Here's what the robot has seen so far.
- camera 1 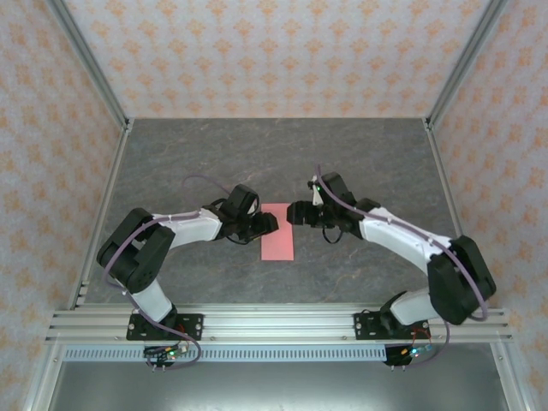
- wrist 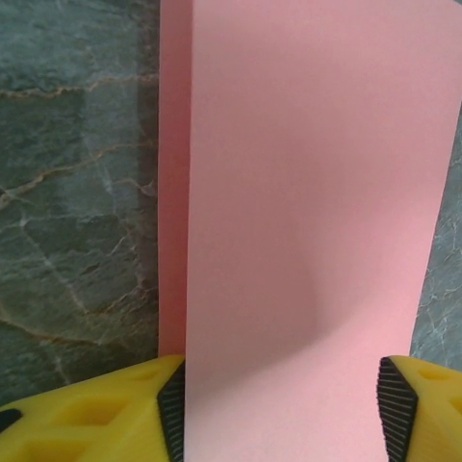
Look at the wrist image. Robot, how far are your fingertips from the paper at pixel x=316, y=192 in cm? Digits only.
4.7

